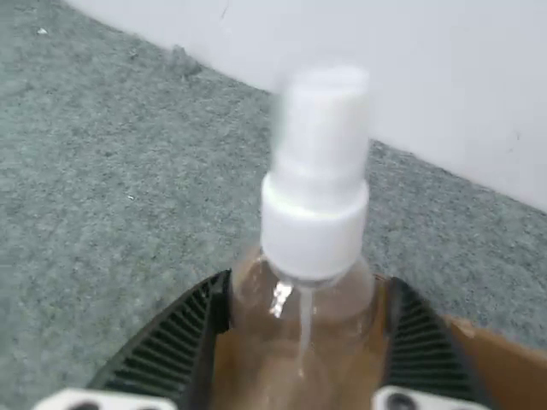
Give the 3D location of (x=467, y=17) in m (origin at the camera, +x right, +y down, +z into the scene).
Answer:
(0.100, -0.101, 0.207)

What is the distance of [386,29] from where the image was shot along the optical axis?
235 millimetres

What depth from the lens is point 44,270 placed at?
0.202 metres

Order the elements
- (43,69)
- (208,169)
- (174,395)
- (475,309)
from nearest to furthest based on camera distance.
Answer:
1. (174,395)
2. (475,309)
3. (208,169)
4. (43,69)

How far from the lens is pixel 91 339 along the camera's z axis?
0.591 feet

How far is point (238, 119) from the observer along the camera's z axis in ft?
0.955

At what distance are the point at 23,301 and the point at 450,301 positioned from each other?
0.216 metres

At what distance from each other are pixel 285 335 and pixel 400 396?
0.036m

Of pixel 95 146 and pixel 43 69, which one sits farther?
pixel 43 69

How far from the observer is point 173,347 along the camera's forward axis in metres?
0.088

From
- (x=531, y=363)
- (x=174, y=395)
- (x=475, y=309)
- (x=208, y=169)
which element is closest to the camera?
(x=174, y=395)

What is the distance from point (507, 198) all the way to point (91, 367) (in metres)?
0.257

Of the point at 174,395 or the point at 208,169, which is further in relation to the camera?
the point at 208,169

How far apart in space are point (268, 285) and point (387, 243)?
0.139 meters

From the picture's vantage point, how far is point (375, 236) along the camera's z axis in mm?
228

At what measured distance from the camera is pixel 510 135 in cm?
23.3

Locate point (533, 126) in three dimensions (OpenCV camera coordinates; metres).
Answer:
(0.145, -0.045, 0.223)

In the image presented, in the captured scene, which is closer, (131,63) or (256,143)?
(256,143)

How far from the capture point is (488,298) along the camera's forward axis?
0.670ft

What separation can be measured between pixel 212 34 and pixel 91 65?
10.9 centimetres

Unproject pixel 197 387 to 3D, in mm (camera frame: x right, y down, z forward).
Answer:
(-18, 38, 81)

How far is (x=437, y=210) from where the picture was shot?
0.243 meters

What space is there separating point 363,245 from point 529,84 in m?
0.126
